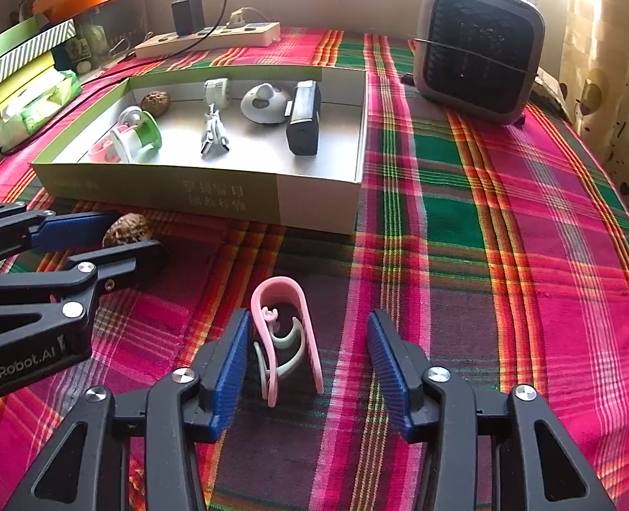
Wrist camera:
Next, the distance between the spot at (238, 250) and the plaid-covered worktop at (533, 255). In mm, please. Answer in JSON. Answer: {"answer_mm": 171}
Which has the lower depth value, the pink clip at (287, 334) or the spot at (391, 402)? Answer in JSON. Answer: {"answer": "spot at (391, 402)"}
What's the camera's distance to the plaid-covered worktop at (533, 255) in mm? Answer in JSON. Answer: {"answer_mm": 151}
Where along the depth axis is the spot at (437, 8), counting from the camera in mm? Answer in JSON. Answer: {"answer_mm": 181}
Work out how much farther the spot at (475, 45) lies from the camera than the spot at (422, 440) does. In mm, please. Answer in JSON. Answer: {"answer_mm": 121}
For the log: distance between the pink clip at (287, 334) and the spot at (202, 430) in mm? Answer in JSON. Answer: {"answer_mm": 57}
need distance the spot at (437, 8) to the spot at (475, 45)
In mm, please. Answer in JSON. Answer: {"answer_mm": 46}
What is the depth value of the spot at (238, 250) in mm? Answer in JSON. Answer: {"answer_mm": 151}
